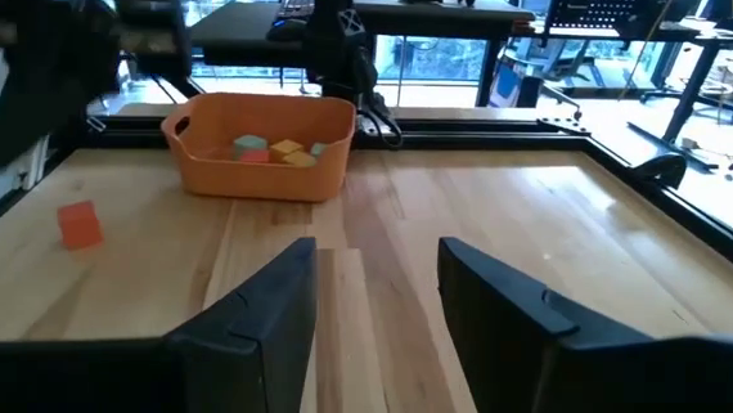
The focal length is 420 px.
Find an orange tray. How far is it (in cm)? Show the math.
Position in the image: (261, 170)
Endpoints: (168, 141), (349, 151)
Size in the image = √((349 − 168)² + (151 − 141)²) = 181 px
Physical size ≈ 18.9 cm
Distance from the camera = focal length × physical size / size in the image = 420 × 18.9 / 181 = 43.9 cm
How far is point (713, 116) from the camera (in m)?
3.12
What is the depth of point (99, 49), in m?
0.21
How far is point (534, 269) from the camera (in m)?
0.38
